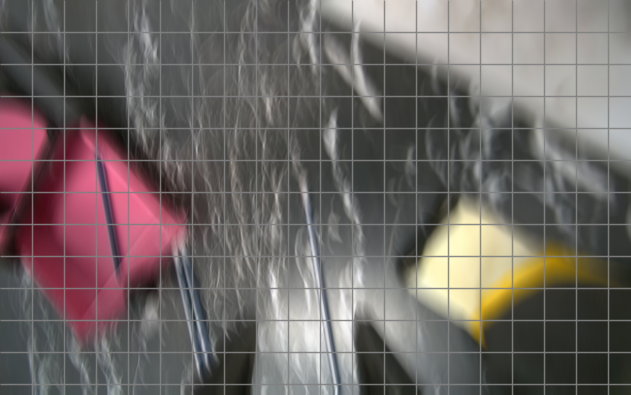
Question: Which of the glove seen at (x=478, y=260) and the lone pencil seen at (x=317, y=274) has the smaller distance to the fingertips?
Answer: the lone pencil

